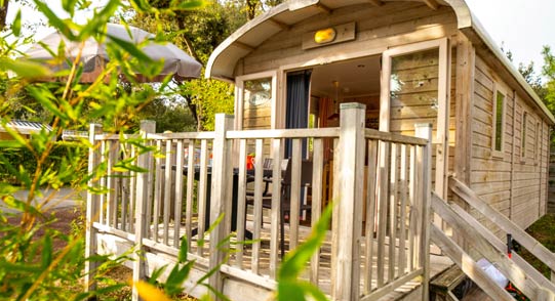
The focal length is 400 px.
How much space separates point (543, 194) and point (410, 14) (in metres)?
9.83

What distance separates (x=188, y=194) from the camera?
2.77 meters

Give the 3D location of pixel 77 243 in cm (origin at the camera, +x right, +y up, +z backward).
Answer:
(-36, -17, -73)

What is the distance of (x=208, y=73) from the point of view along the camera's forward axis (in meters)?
6.06

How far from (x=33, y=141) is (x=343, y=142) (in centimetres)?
162

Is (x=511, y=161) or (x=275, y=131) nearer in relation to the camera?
(x=275, y=131)

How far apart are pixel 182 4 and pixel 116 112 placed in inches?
9.7

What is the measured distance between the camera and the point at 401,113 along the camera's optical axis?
452 cm

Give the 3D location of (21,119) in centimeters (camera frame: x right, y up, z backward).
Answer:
(-1260, 152, -1999)

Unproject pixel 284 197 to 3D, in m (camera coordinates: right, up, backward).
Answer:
(0.08, -0.50, -4.26)

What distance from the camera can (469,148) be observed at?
4085 millimetres

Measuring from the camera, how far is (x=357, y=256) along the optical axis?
2.15m

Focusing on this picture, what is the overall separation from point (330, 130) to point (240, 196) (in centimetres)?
77

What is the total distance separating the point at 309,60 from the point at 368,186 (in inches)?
133

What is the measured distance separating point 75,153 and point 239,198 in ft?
5.32

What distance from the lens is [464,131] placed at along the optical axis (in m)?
4.07

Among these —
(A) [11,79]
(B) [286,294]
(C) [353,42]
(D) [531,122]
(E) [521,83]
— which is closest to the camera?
(B) [286,294]

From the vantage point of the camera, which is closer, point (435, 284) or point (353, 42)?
point (435, 284)

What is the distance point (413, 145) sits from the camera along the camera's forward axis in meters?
2.89

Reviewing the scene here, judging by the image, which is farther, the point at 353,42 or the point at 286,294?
the point at 353,42

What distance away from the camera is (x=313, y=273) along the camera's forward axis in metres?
2.16

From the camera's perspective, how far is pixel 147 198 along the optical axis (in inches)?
132

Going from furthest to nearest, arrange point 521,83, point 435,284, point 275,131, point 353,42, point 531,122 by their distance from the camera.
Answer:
point 531,122, point 521,83, point 353,42, point 435,284, point 275,131
